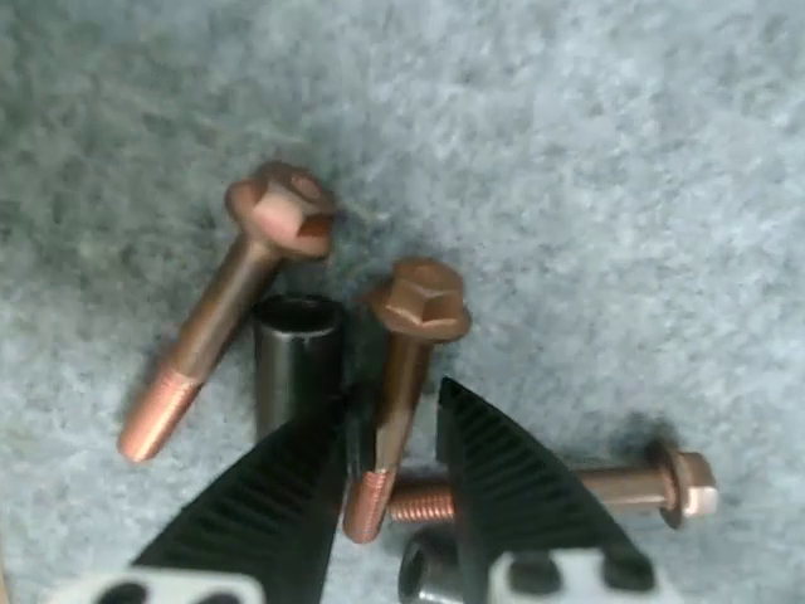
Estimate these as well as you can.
Coming at the outer bolt seen at column 228, row 327 from the same side as the cross bolt seen at column 625, row 487: is that the left or right in the camera image?

Right

In the camera image, the outer bolt seen at column 228, row 327 is absent from which side of the cross bolt seen at column 625, row 487: right or left?

Right

